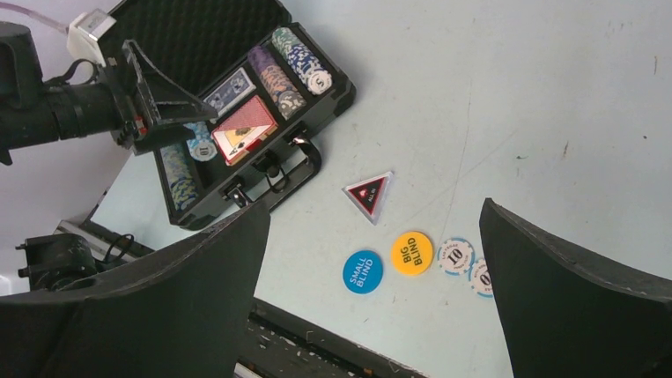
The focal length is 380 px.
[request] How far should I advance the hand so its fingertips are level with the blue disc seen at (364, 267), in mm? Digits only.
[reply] 108
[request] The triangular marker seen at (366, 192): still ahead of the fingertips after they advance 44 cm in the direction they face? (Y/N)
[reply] N.
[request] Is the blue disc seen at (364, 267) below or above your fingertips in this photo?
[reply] Below.
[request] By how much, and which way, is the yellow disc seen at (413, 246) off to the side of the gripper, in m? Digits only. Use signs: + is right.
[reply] 0.044
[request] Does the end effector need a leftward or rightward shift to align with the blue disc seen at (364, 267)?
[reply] left
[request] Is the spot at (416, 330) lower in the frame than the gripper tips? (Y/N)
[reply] Y.
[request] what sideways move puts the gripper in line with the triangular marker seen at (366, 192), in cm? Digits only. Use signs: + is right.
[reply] -1.1
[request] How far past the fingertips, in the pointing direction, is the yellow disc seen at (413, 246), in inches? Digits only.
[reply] 4.8
